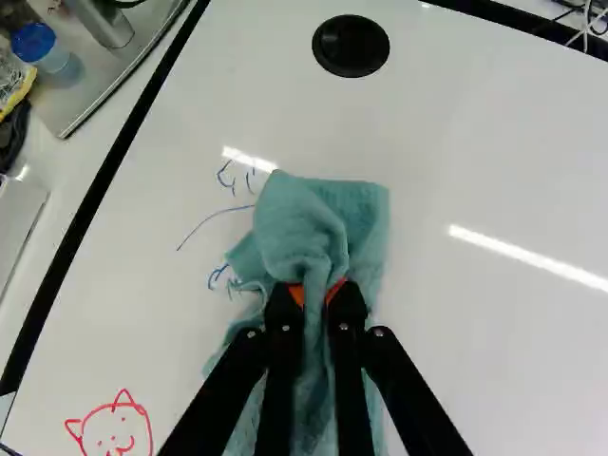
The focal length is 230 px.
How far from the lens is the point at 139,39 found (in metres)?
0.32

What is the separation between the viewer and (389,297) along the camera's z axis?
20.9 cm

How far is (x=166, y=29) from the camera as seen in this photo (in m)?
0.33

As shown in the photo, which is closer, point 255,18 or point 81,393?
point 81,393

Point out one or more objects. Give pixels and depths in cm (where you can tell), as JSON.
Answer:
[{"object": "green towel", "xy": [300, 226]}, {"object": "red drawing", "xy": [116, 432], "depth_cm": 18.9}, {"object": "white table", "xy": [457, 143], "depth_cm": 23.5}]

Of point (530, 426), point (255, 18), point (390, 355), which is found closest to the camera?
point (390, 355)

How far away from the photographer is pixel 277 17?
27.0 cm

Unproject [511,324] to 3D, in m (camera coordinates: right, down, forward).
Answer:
(0.183, 0.081, 0.203)

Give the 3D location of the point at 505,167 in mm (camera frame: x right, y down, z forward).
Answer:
(199, -70, 230)

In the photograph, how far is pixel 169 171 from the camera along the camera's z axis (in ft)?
0.76

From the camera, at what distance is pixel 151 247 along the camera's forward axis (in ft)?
0.72

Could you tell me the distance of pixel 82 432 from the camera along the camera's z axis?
0.19m

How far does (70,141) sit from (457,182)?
1.592 feet

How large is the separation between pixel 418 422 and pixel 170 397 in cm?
21.0

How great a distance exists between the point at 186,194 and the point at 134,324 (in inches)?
5.14

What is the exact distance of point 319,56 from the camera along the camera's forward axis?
0.846 ft

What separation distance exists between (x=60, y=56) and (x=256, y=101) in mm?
315

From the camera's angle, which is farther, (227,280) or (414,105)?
(414,105)
